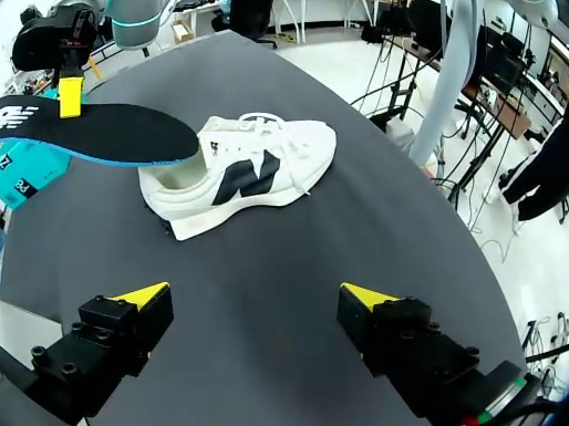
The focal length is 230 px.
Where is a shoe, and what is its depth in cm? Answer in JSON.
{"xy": [264, 159], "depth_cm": 28.8}
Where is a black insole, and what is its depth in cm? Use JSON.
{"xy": [111, 133], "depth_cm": 18.1}
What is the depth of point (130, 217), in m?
0.350
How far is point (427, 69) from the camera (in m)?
2.091
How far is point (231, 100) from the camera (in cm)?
50.3
